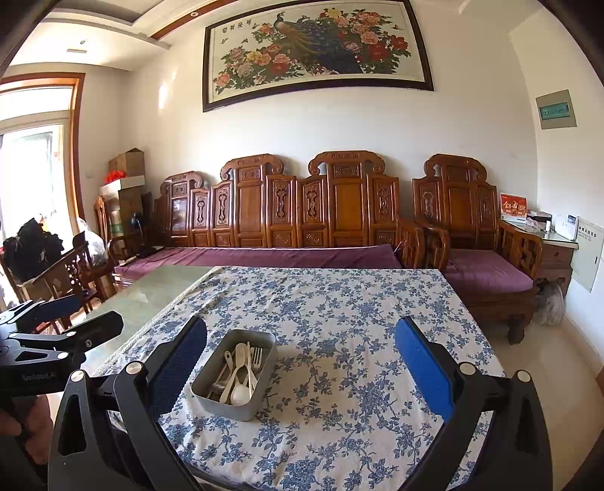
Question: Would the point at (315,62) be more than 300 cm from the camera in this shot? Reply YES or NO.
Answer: NO

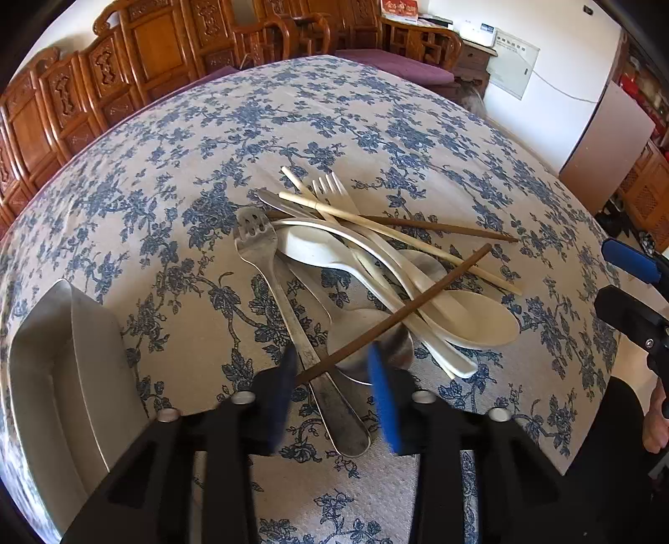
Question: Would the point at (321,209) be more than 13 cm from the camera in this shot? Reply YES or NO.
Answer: YES

